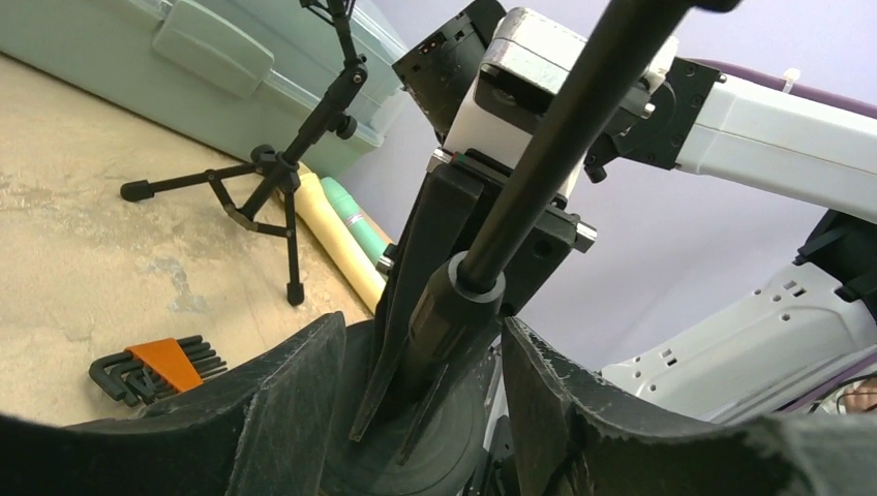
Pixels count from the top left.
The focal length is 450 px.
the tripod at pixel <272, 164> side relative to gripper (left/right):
Left.
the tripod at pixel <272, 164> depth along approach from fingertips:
0.237 meters.
